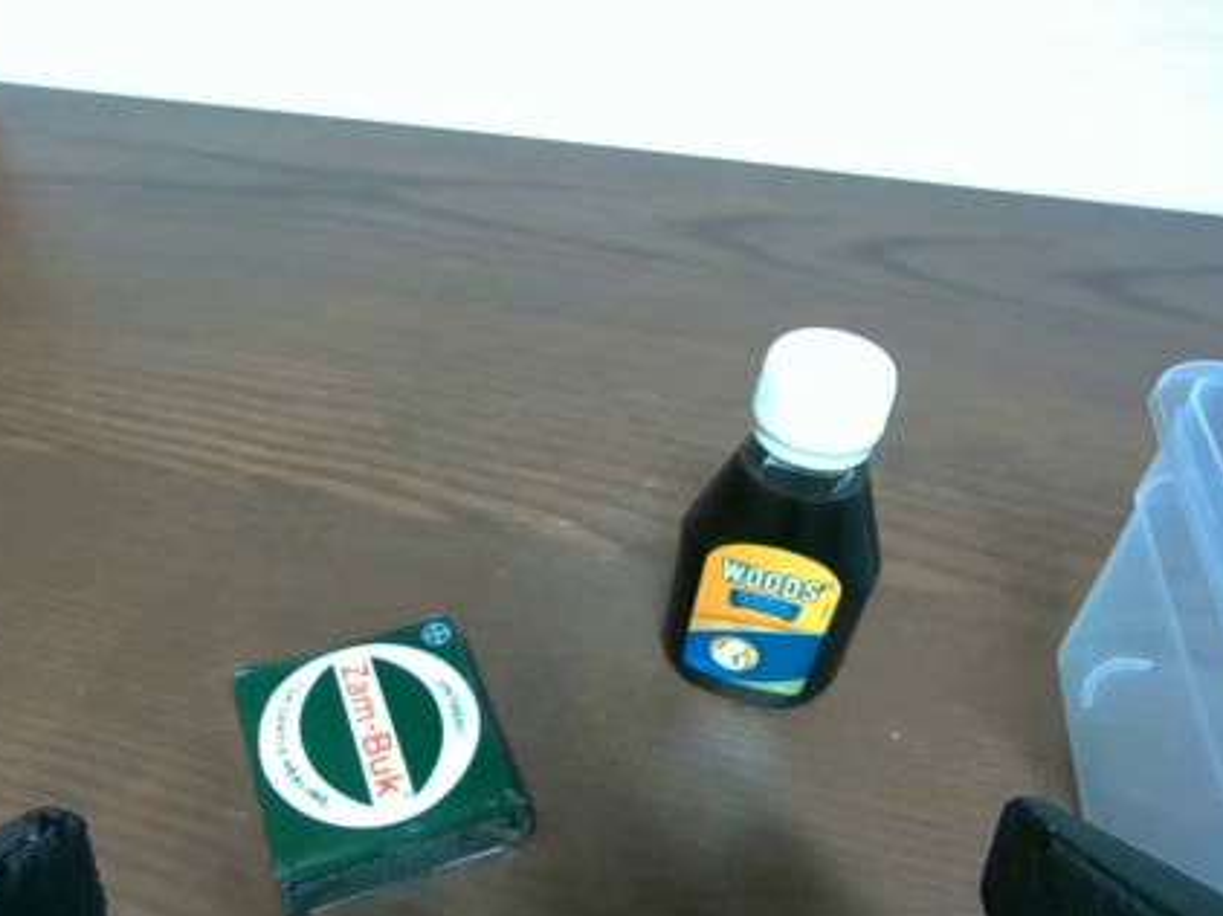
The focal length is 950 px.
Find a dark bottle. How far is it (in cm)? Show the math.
Pixel: (781, 540)
Edges: (707, 488), (877, 545)
Size in the image = √((877 - 707)² + (545 - 488)²) = 179 px
True size ≈ 4.6 cm
Depth = focal length · true size / size in the image = 950 · 4.6 / 179 = 24.4 cm
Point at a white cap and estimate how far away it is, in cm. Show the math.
Pixel: (833, 378)
Edges: (806, 468), (841, 331)
Size in the image = √((841 - 806)² + (468 - 331)²) = 141 px
True size ≈ 3.4 cm
Depth = focal length · true size / size in the image = 950 · 3.4 / 141 = 22.9 cm
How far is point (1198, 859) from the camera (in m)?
0.196
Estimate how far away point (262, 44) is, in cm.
59.9
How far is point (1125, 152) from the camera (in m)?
0.524
